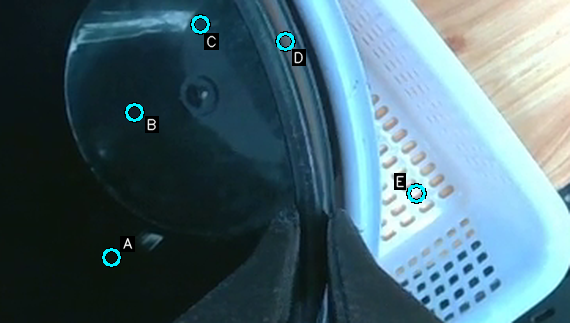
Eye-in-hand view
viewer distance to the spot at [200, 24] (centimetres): 22.2
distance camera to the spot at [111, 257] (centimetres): 23.0
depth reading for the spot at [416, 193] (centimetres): 44.2
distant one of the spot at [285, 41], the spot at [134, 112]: spot at [134, 112]
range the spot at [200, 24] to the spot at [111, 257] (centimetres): 8.3
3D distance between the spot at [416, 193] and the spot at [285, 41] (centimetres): 33.1
